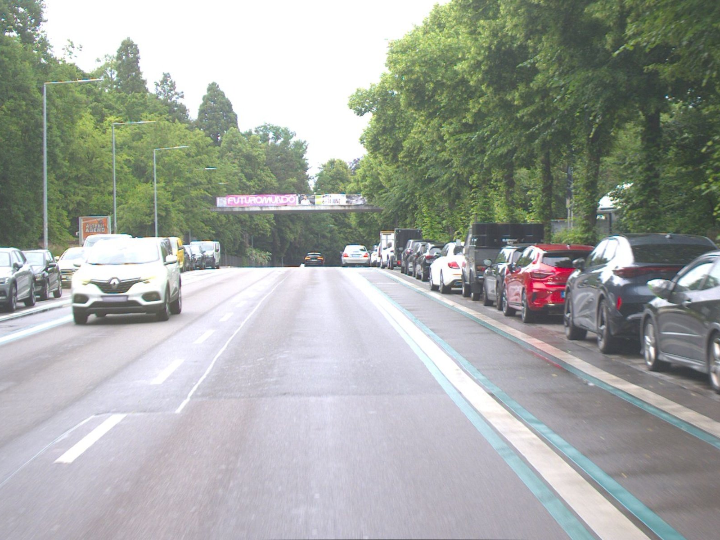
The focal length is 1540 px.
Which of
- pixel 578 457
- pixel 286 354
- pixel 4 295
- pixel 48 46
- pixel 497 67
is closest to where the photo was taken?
pixel 578 457

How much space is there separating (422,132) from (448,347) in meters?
59.0

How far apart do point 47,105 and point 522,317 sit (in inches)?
2013

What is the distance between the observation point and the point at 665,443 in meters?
11.5

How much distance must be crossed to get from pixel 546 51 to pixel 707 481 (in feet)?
101

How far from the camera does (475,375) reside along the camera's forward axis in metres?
17.2

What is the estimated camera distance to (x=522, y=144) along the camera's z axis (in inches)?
2168

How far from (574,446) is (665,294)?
5.80 metres

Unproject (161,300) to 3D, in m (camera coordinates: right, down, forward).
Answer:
(-3.79, 0.58, 29.45)

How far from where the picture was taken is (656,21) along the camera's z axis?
30.9 m

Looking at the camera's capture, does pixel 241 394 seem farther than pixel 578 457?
Yes

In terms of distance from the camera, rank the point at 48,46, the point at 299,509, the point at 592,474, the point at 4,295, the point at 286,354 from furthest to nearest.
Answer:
the point at 48,46
the point at 4,295
the point at 286,354
the point at 592,474
the point at 299,509

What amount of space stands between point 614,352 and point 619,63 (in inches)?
582

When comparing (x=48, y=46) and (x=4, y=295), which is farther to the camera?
(x=48, y=46)

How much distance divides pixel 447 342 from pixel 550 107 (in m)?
24.9

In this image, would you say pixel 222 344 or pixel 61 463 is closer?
pixel 61 463

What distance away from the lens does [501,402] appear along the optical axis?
575 inches

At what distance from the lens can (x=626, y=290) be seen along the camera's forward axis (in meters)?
19.9

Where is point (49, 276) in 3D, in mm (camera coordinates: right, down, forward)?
(-7930, 178, 39469)

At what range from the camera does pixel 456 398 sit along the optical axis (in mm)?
14911

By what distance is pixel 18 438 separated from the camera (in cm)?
1242

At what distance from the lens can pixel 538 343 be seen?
22.1m

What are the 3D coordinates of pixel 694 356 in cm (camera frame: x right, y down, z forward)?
(360, 92, 1655)
